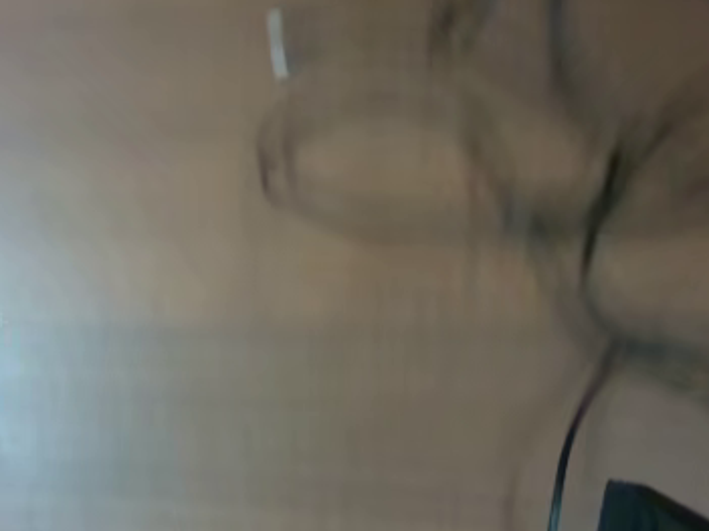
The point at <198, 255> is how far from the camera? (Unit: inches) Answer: 12.7
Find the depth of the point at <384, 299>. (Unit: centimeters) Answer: 31.4
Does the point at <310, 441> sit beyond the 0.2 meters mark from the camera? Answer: Yes
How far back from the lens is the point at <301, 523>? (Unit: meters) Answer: 0.291
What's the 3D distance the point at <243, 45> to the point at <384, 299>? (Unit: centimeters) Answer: 15.8
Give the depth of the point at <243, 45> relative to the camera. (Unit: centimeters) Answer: 35.0
